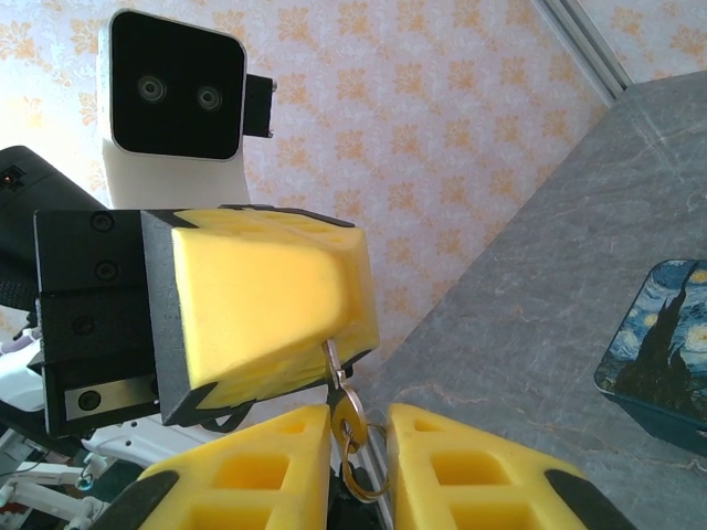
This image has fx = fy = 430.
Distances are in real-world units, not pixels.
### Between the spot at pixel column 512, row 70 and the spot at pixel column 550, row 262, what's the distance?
35.9 cm

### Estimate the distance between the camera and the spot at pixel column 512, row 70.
The depth is 73.2 cm.

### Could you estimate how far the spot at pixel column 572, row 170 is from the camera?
Roughly 68.6 cm.

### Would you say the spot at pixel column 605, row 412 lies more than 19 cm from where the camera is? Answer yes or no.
yes

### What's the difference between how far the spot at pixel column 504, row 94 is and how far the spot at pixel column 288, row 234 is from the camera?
By about 64.3 cm.

